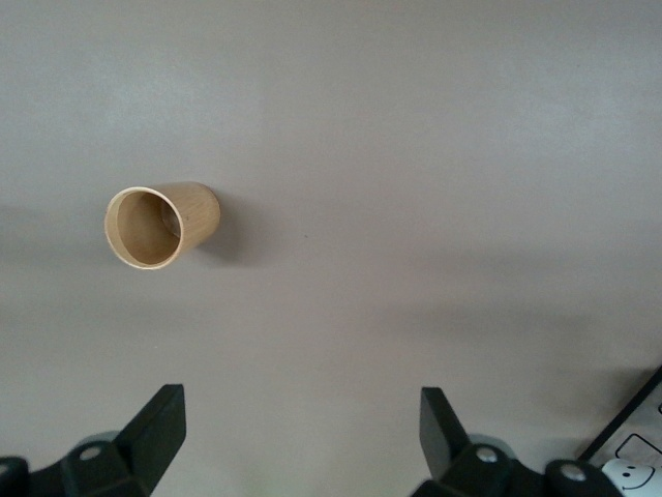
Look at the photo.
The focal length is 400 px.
Q1. Need the vertical delta between the gripper's pointing axis and the tan cup @ x=159, y=224 in gripper coordinates.
A1. up 5 centimeters

Q2. Along the direction of approach, how far does the tan cup @ x=159, y=224 lie ahead of the tips?
A2. 34 centimeters

Q3. Looking at the image, is the tan cup @ x=159, y=224 situated on the gripper's left or right?
A3. left

